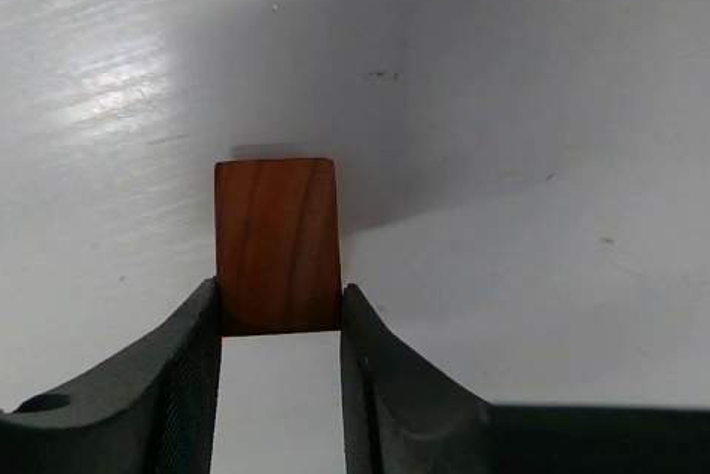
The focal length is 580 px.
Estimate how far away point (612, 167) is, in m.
0.161
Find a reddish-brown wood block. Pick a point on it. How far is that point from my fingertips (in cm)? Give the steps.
Where the fingertips would meet: at (282, 289), depth ≈ 14.9 cm
Reddish-brown wood block: at (276, 204), depth ≈ 14.7 cm
Ahead = object depth - fingertip depth = 14.7 - 14.9 = -0.2 cm
Right of the fingertips ≈ -0.2 cm
Down from the fingertips ≈ -2.1 cm
Straight-line distance = √(ahead² + right² + down²) = √((-0.2)² + (-0.2)² + (-2.1)²) = 2.1 cm
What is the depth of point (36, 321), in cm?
18.1
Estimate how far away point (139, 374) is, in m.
0.086
